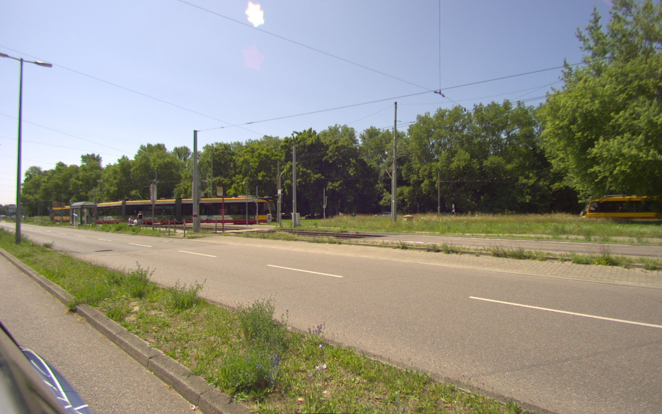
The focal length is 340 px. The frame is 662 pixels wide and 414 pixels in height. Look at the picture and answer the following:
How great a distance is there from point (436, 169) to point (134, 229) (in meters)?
56.0

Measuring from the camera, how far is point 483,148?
2840 inches

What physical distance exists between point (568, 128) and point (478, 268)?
28.8m

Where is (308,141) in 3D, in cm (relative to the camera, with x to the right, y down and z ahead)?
(-315, -1107, 6152)

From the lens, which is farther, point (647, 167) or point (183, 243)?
point (647, 167)

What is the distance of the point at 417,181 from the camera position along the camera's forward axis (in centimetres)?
7468

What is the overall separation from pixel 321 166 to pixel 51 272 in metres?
53.0

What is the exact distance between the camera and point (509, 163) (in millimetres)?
67704

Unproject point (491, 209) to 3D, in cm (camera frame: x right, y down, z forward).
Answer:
(3212, 65, 6674)

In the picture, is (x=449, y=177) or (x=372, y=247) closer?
(x=372, y=247)

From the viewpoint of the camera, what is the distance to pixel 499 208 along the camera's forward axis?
67756 mm

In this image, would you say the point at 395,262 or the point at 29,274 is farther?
the point at 395,262

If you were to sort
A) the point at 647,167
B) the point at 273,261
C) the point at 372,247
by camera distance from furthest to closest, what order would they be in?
the point at 647,167 > the point at 372,247 > the point at 273,261

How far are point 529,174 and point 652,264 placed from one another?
64993 mm

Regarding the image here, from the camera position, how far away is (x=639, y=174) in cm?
2542

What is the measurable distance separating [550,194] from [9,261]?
74883 mm

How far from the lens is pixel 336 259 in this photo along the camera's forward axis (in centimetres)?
1168

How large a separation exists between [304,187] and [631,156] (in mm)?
42816

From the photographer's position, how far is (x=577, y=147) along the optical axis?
99.4ft

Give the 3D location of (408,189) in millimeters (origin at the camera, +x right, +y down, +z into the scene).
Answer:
(17872, -3464, 74919)

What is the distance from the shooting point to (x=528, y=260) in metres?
10.4

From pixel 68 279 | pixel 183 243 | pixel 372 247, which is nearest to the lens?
pixel 68 279

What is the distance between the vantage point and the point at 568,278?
8.11 metres
